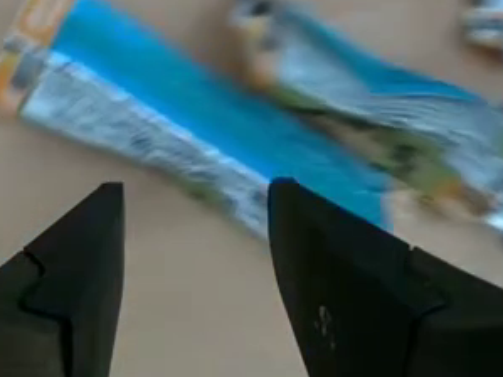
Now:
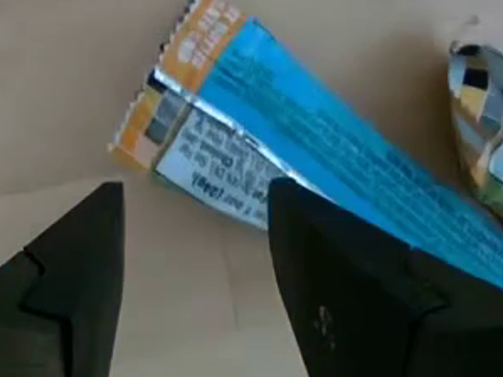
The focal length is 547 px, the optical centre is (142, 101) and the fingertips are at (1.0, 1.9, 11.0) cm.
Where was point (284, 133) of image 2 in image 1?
[121, 70]
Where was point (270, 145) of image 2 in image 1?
[111, 81]
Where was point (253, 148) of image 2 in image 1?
[97, 85]
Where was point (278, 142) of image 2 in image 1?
[117, 78]
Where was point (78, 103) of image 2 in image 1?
out of view
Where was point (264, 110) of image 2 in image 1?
[102, 54]
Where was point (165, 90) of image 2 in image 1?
[20, 51]
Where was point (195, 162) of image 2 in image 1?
[52, 102]
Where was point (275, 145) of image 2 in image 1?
[115, 81]
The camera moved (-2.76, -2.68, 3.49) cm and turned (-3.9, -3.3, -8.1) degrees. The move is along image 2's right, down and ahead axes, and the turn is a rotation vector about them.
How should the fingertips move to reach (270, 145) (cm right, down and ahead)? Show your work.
Match in image 1: (111, 81)
Lens distortion: small
Without the rotation = (111, 81) rotated by (3.9, 3.3, 8.1) degrees = (148, 42)
Disparity in x = 148 - 270 = -122 px
Pixels from centre = 148 - 142 = 6 px
Depth = (focal length · move right - pixels from centre · move ahead) / disparity = (547 · (-2.76) - 6 · 3.49) / (-122) = (-1509.72 - 20.94) / (-122) = -1530.66 / (-122) = 12.5 cm
Right of the camera = (x - centre x) · depth / focal length = (270 - 142) · 12.5 / 547 = 2.9 cm
Down from the camera = (y - centre y) · depth / focal length = (145 - 101) · 12.5 / 547 = 1.0 cm
From the fingertips = (right, down, depth) - fingertips = (2.9, 1.0, 12.5) - (1.0, 1.9, 11.0) = (1.9, -0.9, 1.5) cm
Between the fingers? no
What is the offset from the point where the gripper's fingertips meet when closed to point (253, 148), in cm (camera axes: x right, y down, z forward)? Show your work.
Match in image 1: (97, 85)
Lens distortion: small
Without the rotation = (97, 85) rotated by (3.9, 3.3, 8.1) degrees = (134, 44)
Disparity in x = 134 - 253 = -119 px
Pixels from centre = 134 - 142 = -8 px
Depth = (focal length · move right - pixels from centre · move ahead) / disparity = (547 · (-2.76) - (-8) · 3.49) / (-119) = (-1509.72 - (-27.92)) / (-119) = -1481.8 / (-119) = 12.5 cm
Right of the camera = (x - centre x) · depth / focal length = (253 - 142) · 12.5 / 547 = 2.5 cm
Down from the camera = (y - centre y) · depth / focal length = (148 - 101) · 12.5 / 547 = 1.1 cm
From the fingertips = (right, down, depth) - fingertips = (2.5, 1.1, 12.5) - (1.0, 1.9, 11.0) = (1.5, -0.8, 1.5) cm
Between the fingers? no
